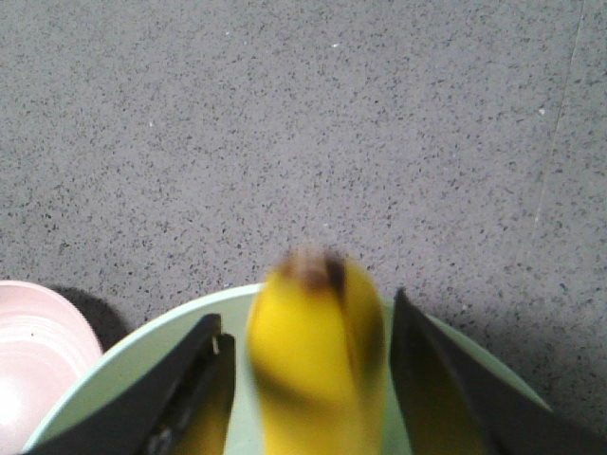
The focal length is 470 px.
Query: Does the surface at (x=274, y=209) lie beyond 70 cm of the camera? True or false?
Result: false
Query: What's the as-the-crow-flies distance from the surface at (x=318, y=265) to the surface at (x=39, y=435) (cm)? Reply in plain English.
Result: Straight-line distance, the surface at (x=318, y=265) to the surface at (x=39, y=435): 12.4 cm.
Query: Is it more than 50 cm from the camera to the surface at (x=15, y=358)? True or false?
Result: false
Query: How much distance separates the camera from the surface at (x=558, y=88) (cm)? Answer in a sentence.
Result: The surface at (x=558, y=88) lies at roughly 28.8 cm from the camera.
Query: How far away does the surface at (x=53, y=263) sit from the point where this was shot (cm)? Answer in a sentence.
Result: The depth of the surface at (x=53, y=263) is 32.0 cm.
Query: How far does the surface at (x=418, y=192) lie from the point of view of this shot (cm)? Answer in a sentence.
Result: Looking through the camera, the surface at (x=418, y=192) is about 27.8 cm away.
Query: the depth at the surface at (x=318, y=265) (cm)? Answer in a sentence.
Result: The range from the camera to the surface at (x=318, y=265) is 11.3 cm.
